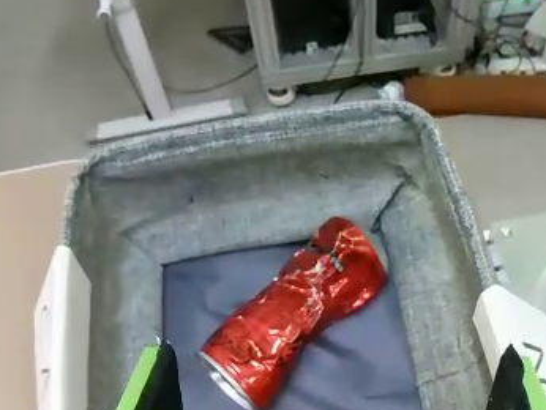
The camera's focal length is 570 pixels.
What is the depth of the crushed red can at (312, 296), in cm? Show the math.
Real span ≈ 13.8 cm
Edges: (224, 387), (369, 238)
Apparent span = sqrt((369 - 224)^2 + (387 - 238)^2) = 208 px
Distance from the camera = focal length * real span / apparent span = 570 * 13.8 / 208 = 37.8 cm
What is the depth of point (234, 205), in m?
0.391
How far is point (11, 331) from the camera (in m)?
0.401
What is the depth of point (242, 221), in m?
0.399
